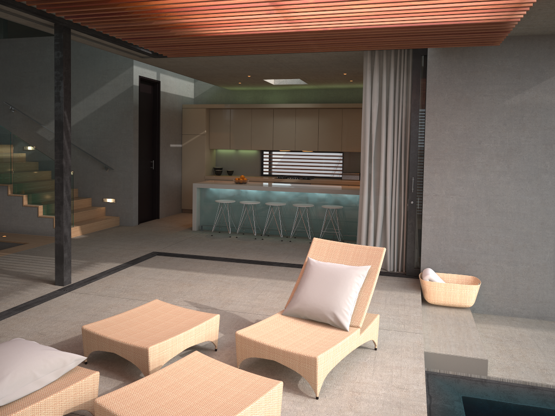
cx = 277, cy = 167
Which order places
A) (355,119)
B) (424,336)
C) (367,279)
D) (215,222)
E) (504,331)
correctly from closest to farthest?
1. (367,279)
2. (424,336)
3. (504,331)
4. (215,222)
5. (355,119)

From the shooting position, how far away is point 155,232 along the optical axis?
8858mm

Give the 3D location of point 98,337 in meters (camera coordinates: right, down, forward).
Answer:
(-1.29, 1.23, 3.46)

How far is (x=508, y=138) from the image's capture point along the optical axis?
5.56 m

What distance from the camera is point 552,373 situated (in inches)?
166

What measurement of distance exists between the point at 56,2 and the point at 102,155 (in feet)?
19.8

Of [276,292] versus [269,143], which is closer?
[276,292]

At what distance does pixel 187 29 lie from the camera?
476 cm

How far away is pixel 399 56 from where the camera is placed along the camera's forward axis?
6241mm

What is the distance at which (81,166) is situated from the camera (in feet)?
31.8

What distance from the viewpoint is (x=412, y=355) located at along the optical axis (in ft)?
12.6

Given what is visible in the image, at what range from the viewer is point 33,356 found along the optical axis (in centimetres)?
274

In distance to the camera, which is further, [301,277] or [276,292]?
[276,292]

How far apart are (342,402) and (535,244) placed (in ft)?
11.7

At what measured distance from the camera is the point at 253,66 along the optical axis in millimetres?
7962

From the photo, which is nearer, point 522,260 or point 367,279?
point 367,279

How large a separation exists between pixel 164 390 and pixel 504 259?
174 inches

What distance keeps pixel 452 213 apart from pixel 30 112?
859cm

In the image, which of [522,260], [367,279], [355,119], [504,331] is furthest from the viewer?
[355,119]

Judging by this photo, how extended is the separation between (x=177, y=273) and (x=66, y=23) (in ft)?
10.6

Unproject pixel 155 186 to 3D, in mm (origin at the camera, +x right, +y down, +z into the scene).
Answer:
(-2643, 395, 10356)

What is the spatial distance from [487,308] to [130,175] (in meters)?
6.71

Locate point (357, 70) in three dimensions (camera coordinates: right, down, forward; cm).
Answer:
(137, -166, 816)
